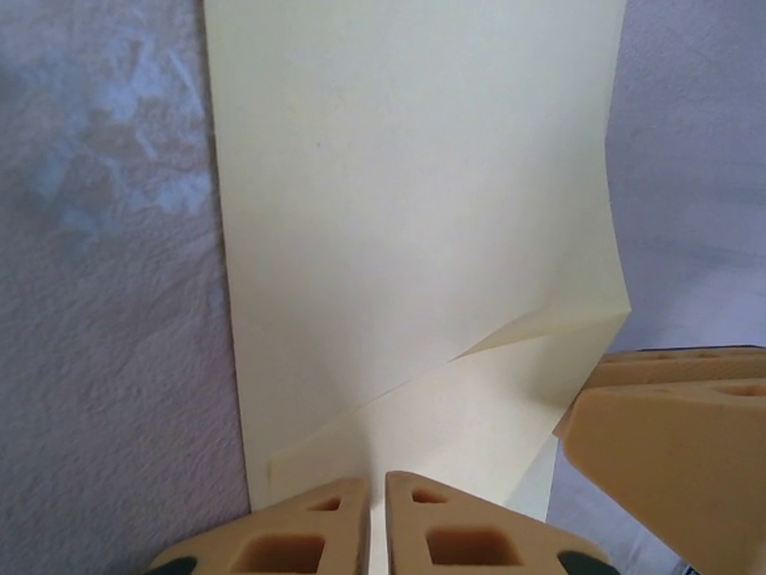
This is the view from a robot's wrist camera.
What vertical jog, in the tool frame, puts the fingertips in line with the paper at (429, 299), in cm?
up by 3.3 centimetres
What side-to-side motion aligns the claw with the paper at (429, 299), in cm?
right by 1.0 centimetres
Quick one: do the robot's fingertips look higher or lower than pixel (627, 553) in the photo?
higher
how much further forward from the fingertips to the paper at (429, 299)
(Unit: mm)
14 millimetres
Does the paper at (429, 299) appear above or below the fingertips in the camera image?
above
